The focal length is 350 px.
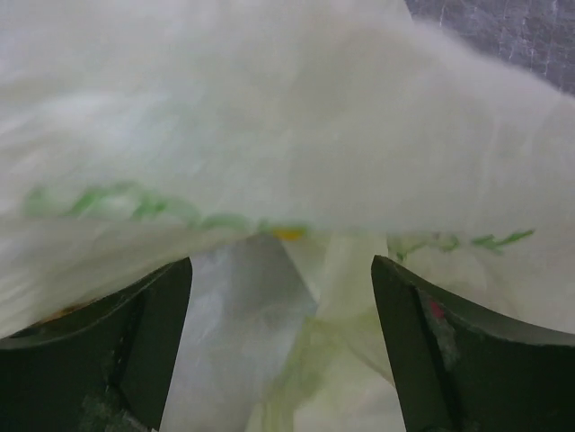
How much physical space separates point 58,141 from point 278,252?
13.3cm

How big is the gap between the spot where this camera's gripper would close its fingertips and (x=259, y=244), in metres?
0.050

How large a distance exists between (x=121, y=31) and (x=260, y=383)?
210mm

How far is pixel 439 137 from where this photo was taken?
0.195 meters

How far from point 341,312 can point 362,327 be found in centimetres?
1.4

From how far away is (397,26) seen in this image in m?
0.189

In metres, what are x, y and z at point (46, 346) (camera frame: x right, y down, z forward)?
(-0.042, 0.023, 0.061)

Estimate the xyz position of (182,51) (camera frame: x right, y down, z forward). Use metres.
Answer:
(-0.056, -0.089, 0.188)

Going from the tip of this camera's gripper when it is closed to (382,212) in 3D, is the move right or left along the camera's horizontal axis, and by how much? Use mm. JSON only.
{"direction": "right", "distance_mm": 55}

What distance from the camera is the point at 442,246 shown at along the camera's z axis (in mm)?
200

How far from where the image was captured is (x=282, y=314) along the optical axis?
20.1 cm

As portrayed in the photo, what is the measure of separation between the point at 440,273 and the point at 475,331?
5.26 inches

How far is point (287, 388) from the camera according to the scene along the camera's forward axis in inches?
7.88

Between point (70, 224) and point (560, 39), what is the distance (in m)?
0.287

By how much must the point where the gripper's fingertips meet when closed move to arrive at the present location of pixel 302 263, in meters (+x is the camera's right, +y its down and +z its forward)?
(0.011, 0.005, 0.049)

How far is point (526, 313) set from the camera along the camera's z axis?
0.634 ft

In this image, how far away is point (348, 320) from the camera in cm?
19.5

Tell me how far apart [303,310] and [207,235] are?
0.069m

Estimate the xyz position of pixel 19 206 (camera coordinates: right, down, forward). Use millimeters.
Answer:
(-141, -5, 184)

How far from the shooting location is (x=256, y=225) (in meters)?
0.193

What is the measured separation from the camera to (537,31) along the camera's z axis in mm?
194

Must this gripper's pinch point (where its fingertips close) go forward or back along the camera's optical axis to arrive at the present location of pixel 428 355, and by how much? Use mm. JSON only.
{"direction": "back", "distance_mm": 57}
